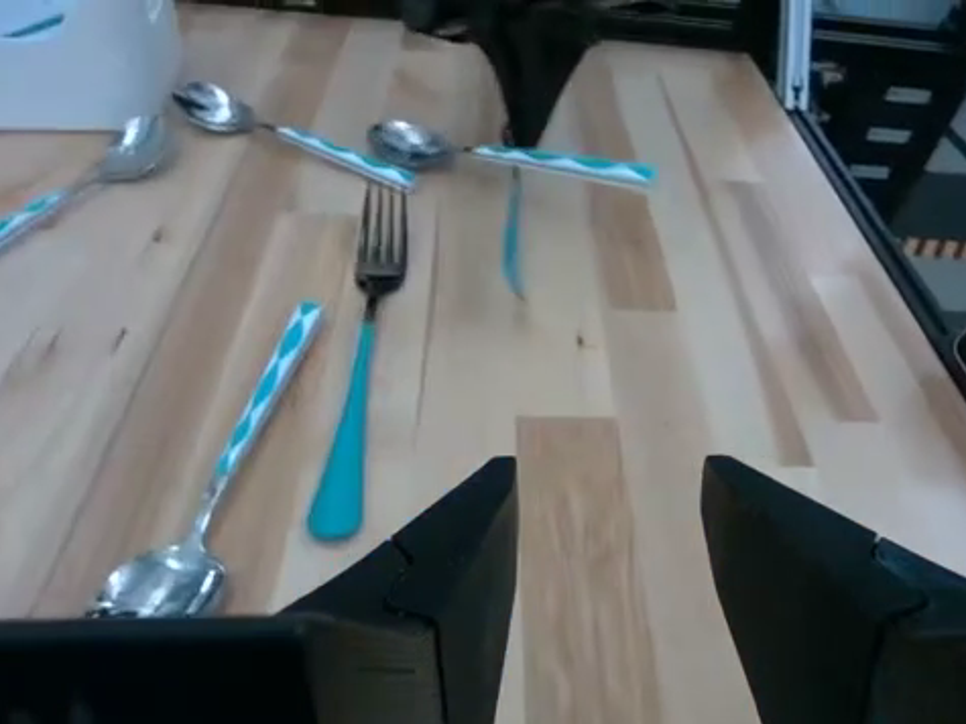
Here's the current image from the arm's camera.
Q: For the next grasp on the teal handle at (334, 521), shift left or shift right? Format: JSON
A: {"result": "left"}
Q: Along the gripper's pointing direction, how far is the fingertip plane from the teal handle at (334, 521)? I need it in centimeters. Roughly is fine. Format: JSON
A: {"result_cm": 12}
